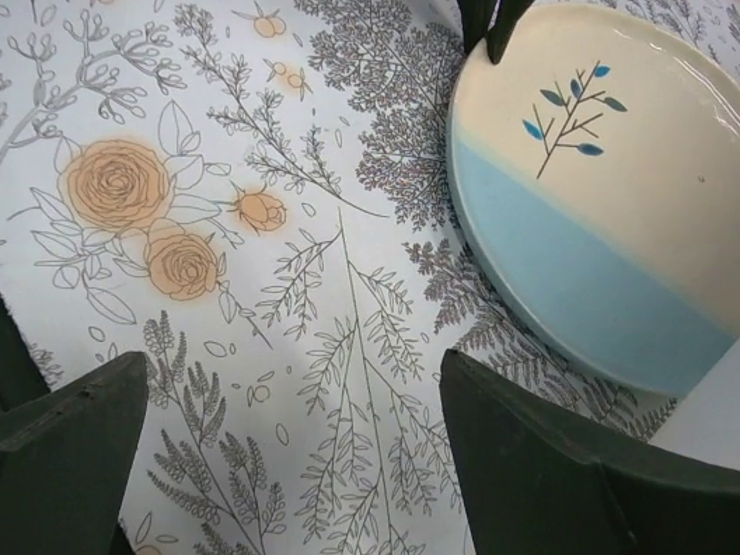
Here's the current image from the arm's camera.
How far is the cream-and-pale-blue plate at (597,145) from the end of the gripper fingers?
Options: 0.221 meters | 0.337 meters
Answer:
0.221 meters
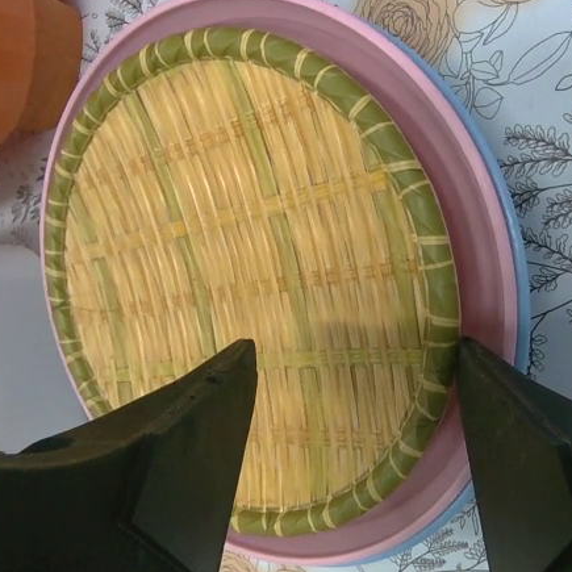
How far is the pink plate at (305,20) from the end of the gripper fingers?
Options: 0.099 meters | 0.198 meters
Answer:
0.099 meters
